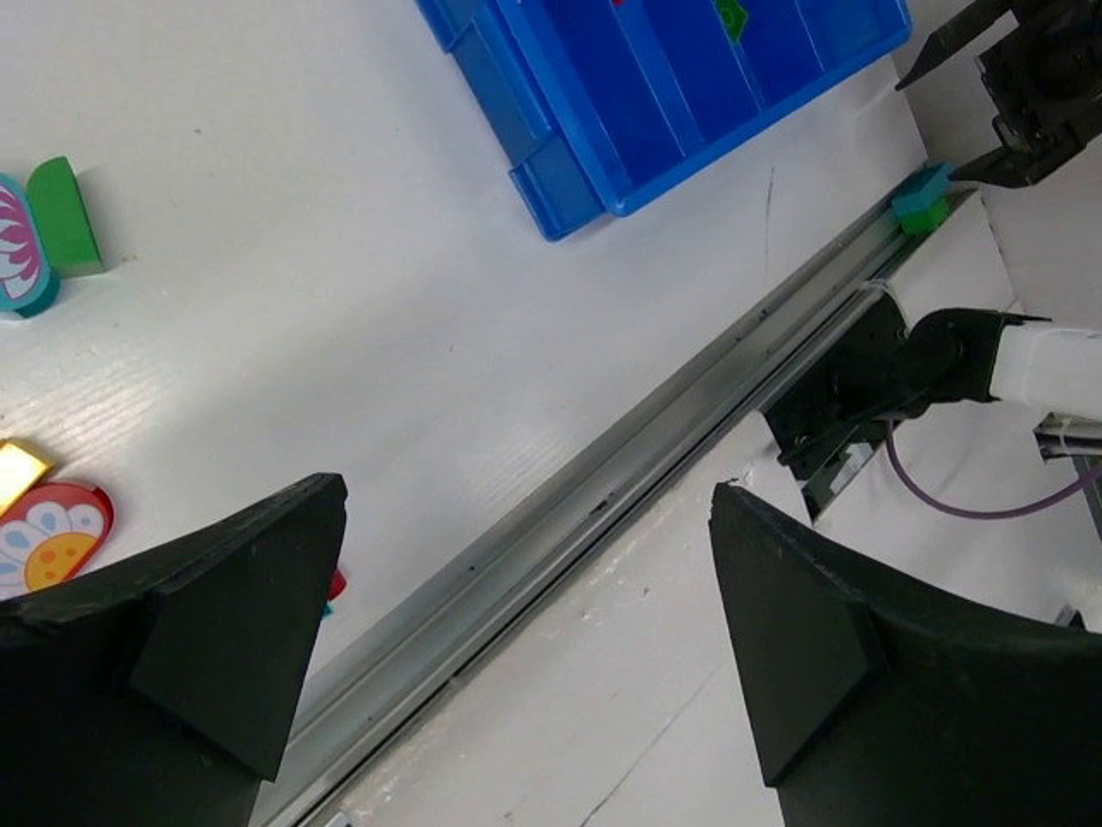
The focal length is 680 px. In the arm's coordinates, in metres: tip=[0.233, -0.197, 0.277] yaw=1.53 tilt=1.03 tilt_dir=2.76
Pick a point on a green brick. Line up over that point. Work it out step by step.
Green brick: pixel (55, 198)
Spot straight below the gripper: (309, 471)
Gap right in the picture ≈ -0.119 m
Gap up in the picture ≈ 0.122 m
Picture right, in the arm's axes = (cos(yaw), sin(yaw)) = (cos(1.53), sin(1.53)) = (0.041, 0.999)
Picture up, in the arm's axes = (-sin(yaw), cos(yaw)) = (-0.999, 0.041)
Move = gap right × picture right + gap up × picture up = -0.119 × (0.041, 0.999) + 0.122 × (-0.999, 0.041) = (-0.127, -0.114) m
Target = tip + move = (0.233, -0.197) + (-0.127, -0.114) = (0.106, -0.311) m
Length of the move = √((-0.127)² + (-0.114)²) = 0.171 m
Already lined up (within 0.02 m)? 0.171 ≥ 0.02, so no
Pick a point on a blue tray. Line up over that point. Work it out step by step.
Blue tray: pixel (610, 99)
Spot straight below the gripper: (309, 471)
Gap right in the picture ≈ 0.180 m
Gap up in the picture ≈ 0.251 m
Picture right, in the arm's axes = (cos(yaw), sin(yaw)) = (cos(1.53), sin(1.53)) = (0.041, 0.999)
Picture up, in the arm's axes = (-sin(yaw), cos(yaw)) = (-0.999, 0.041)
Move = gap right × picture right + gap up × picture up = 0.180 × (0.041, 0.999) + 0.251 × (-0.999, 0.041) = (-0.243, 0.190) m
Target = tip + move = (0.233, -0.197) + (-0.243, 0.190) = (-0.010, -0.007) m
Length of the move = √((-0.243)² + 0.190²) = 0.308 m
Already lined up (within 0.02 m)? 0.308 ≥ 0.02, so no
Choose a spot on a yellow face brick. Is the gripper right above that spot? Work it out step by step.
Yellow face brick: pixel (21, 466)
Spot straight below the gripper: (309, 471)
Gap right in the picture ≈ -0.127 m
Gap up in the picture ≈ 0.003 m
Picture right, in the arm's axes = (cos(yaw), sin(yaw)) = (cos(1.53), sin(1.53)) = (0.041, 0.999)
Picture up, in the arm's axes = (-sin(yaw), cos(yaw)) = (-0.999, 0.041)
Move = gap right × picture right + gap up × picture up = -0.127 × (0.041, 0.999) + 0.003 × (-0.999, 0.041) = (-0.008, -0.127) m
Target = tip + move = (0.233, -0.197) + (-0.008, -0.127) = (0.225, -0.324) m
Length of the move = √((-0.008)² + (-0.127)²) = 0.127 m
Lined up (within 0.02 m)? 0.127 ≥ 0.02, so no
